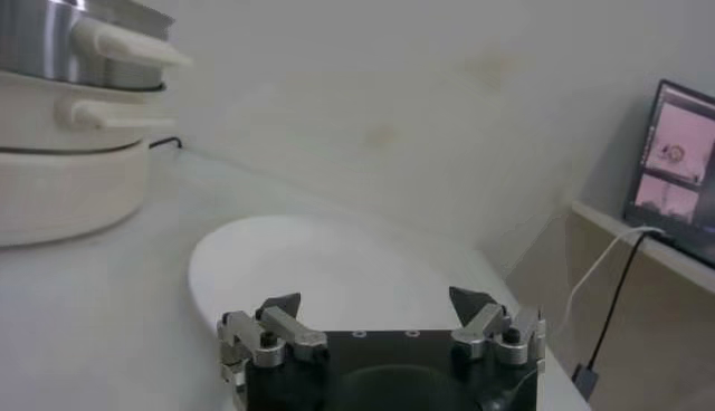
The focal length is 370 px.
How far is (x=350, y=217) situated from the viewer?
673 mm

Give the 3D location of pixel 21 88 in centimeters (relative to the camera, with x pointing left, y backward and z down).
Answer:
(24.7, -26.6, -9.0)

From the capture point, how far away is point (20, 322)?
254 mm

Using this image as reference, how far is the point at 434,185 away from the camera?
2.406ft

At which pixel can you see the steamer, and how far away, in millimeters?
[58,45], 270 millimeters

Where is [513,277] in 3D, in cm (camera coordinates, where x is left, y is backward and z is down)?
(-32.9, -78.9, 14.0)

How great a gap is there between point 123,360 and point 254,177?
0.48 m

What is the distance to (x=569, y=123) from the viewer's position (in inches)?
27.53

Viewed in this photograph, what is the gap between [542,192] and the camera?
73.6 centimetres

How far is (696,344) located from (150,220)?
42.99 inches

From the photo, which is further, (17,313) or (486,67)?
(486,67)

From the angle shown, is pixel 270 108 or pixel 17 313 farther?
pixel 270 108

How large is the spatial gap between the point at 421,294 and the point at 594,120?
0.52m

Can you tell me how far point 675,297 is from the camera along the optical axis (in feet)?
2.52

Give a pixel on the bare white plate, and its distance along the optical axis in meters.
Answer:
(324, 263), 0.465 meters

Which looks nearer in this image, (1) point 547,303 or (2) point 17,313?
(2) point 17,313

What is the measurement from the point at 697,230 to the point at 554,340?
13.78 inches

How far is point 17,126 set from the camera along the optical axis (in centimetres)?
27.7

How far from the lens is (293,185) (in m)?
0.72
